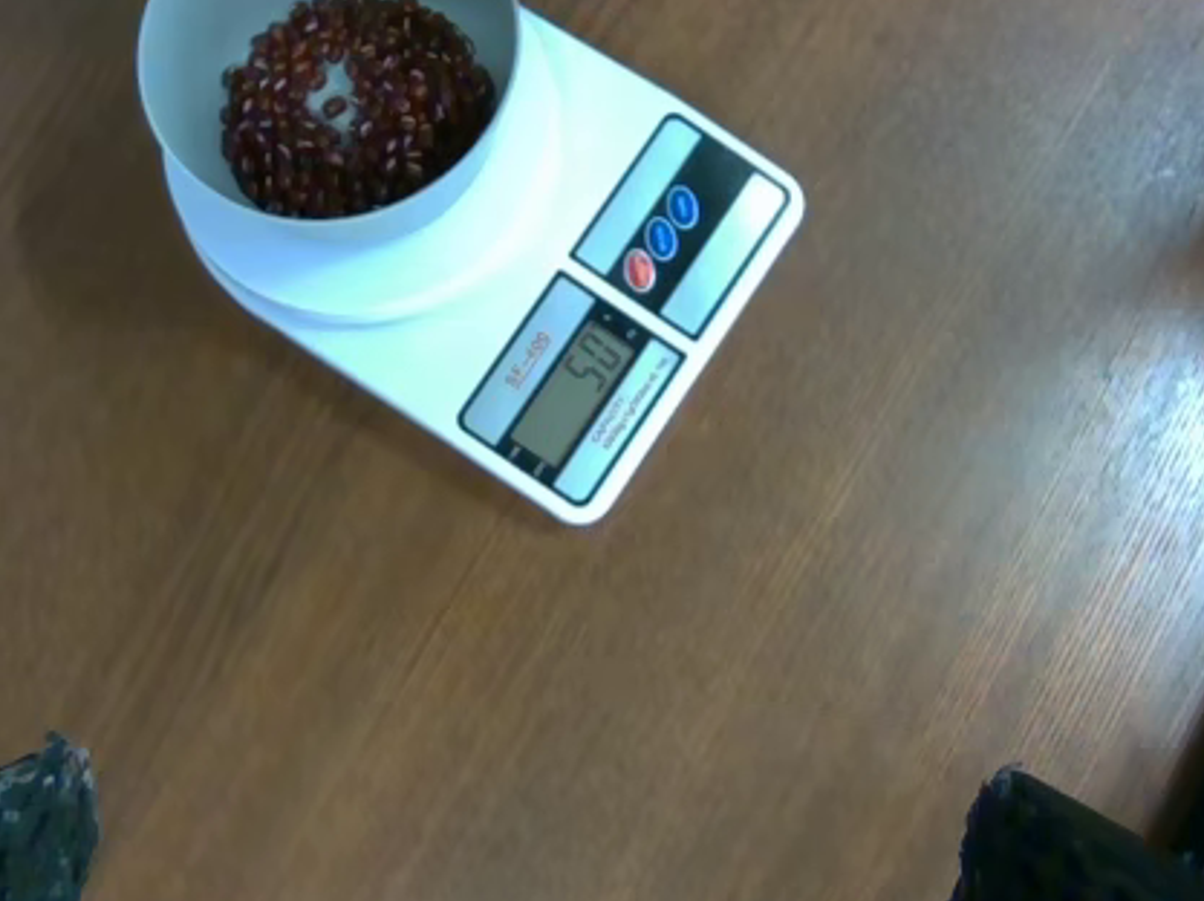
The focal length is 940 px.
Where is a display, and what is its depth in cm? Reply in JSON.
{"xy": [596, 362], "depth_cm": 33.8}
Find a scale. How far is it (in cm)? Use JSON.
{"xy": [552, 304], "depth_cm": 33.8}
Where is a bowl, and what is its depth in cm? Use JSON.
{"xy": [200, 21], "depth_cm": 31.1}
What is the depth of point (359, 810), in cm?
33.6
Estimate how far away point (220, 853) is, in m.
0.335
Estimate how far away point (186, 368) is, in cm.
36.5
